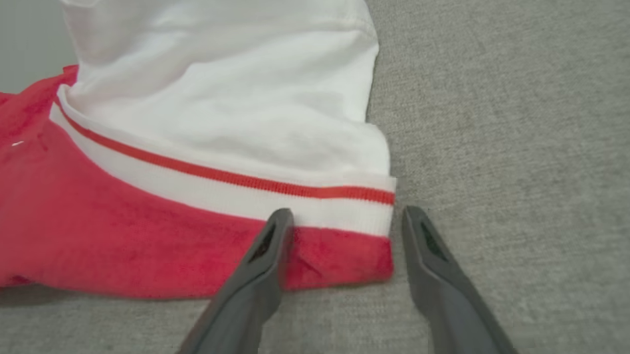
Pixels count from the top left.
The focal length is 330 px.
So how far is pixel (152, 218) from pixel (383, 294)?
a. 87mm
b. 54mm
a. 87mm

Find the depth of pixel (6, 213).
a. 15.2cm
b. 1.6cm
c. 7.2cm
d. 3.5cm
a. 15.2cm

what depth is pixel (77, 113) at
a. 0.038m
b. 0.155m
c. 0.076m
b. 0.155m

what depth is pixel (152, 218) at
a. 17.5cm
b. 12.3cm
b. 12.3cm

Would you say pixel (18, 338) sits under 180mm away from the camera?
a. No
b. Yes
b. Yes

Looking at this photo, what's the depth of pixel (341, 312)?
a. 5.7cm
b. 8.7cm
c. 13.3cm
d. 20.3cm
b. 8.7cm

